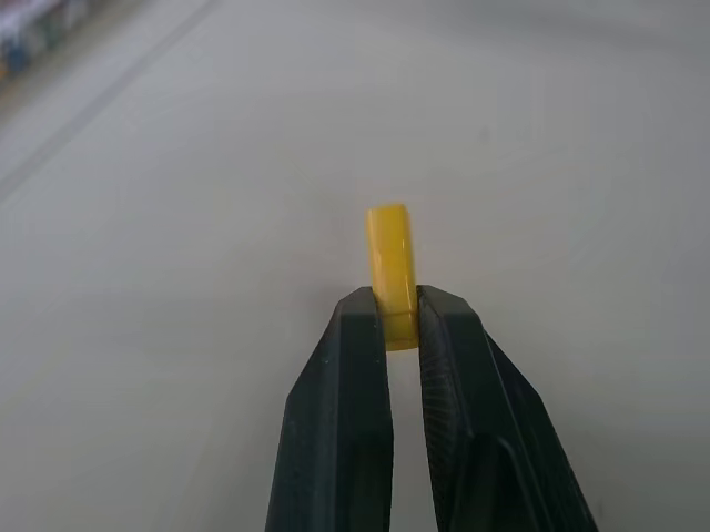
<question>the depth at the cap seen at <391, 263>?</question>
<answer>about 9.4 centimetres</answer>
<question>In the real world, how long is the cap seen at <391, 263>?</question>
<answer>about 3.1 centimetres</answer>
